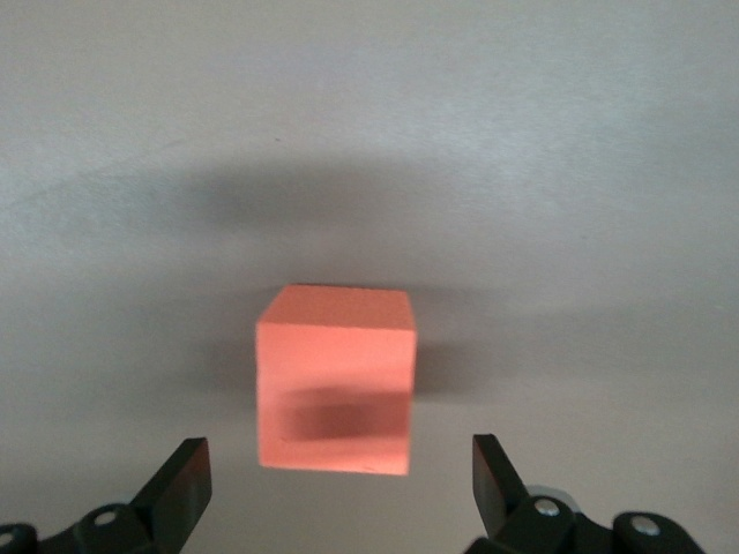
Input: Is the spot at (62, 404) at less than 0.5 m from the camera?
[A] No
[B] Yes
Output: [B] Yes
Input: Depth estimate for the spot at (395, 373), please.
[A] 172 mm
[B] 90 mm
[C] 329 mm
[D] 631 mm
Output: [A] 172 mm
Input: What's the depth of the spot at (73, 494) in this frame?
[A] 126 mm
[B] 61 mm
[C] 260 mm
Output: [C] 260 mm
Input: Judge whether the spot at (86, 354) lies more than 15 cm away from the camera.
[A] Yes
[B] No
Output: [A] Yes
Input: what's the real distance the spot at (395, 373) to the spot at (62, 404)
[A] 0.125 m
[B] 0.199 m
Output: [B] 0.199 m
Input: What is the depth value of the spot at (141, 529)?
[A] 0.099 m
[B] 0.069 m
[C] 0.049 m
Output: [A] 0.099 m
